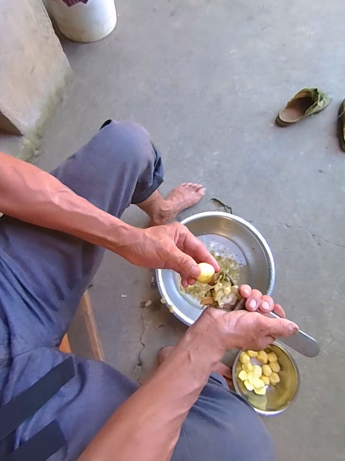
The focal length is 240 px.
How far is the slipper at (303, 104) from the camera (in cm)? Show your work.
Opposite edges: (275, 121), (330, 97)
Physical size across the view ~ 23.9 cm
Apparent size = sqrt((330 - 275)**2 + (121 - 97)**2) = 60 px
Distance from the camera = focal length * physical size / apparent size = 240 * 23.9 / 60 = 95.6 cm
